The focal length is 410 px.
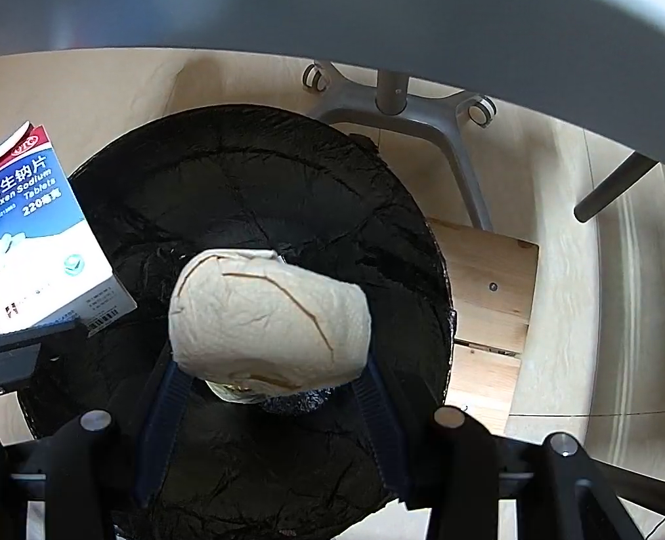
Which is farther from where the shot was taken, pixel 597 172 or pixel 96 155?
pixel 597 172

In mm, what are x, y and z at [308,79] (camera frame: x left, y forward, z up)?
(52, 947, 485)

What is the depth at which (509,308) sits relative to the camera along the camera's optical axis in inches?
15.84

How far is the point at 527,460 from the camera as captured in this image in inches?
2.78

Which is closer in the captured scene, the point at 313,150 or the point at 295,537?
the point at 295,537

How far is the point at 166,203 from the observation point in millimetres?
207

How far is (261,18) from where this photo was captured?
0.069 meters

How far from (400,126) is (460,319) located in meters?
0.504

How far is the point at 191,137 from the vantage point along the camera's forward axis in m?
0.198

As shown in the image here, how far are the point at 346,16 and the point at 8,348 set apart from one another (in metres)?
0.127

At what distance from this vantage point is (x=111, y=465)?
63 mm

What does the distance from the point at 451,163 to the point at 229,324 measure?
29.89 inches

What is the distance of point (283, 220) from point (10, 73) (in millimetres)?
1477

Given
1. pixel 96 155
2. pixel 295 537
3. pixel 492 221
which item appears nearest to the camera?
pixel 295 537

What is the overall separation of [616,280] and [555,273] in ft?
0.637

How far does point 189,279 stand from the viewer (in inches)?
3.51

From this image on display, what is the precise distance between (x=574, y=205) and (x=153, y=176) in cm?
97.2

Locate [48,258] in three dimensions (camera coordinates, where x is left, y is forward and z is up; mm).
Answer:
(91, 107, 3)

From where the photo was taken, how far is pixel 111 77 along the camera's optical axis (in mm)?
897

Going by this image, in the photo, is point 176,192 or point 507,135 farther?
point 507,135

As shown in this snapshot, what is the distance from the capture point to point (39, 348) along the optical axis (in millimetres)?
100

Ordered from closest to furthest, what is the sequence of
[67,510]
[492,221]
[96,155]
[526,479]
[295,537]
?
[67,510] → [526,479] → [295,537] → [96,155] → [492,221]

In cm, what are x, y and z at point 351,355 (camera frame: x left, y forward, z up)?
(-0.5, 9.0, -1.9)
